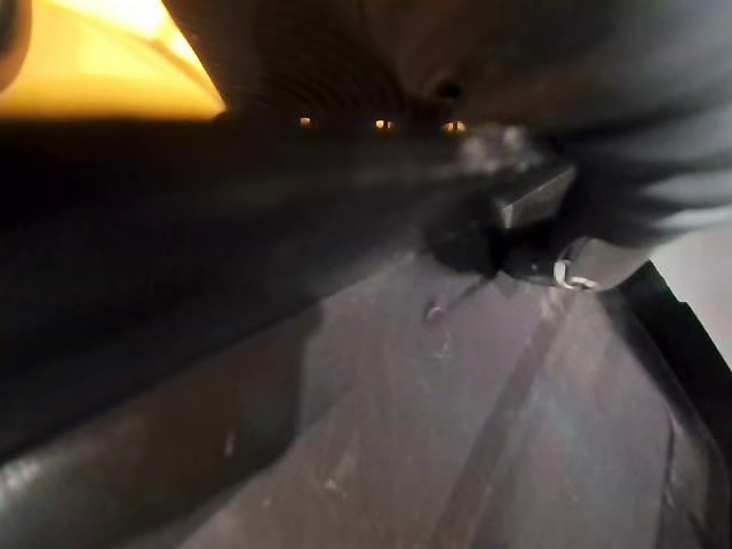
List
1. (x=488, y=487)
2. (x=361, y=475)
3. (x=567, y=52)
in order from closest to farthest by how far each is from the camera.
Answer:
(x=567, y=52) → (x=361, y=475) → (x=488, y=487)

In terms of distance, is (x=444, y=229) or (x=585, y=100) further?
(x=444, y=229)

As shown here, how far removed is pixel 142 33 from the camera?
109mm

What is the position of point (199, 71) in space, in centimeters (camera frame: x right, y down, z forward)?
(-6.0, -7.2, 11.7)

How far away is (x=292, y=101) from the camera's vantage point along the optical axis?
67mm

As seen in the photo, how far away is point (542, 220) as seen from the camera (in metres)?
0.09

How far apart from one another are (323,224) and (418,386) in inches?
1.73

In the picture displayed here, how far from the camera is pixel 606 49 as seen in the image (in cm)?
4.0

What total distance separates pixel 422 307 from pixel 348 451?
3.9cm

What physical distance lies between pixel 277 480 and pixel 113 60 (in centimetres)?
12.5

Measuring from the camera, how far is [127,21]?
10.7cm

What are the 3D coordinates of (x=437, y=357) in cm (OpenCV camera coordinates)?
(1.5, 1.8, 8.8)

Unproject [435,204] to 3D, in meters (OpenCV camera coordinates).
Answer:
(0.013, -0.018, 0.077)

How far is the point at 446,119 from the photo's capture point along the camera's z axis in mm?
60

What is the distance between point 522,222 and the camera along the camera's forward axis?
9.2cm

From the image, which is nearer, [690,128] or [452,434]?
[690,128]

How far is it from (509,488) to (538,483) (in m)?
0.02

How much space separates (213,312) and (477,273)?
8.1 cm

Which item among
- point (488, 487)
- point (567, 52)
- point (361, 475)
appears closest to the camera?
point (567, 52)

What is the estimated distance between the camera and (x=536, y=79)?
1.81 inches

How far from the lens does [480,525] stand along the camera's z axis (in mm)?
91

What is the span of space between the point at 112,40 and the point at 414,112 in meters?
0.10

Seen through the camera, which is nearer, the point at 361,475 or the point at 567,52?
the point at 567,52
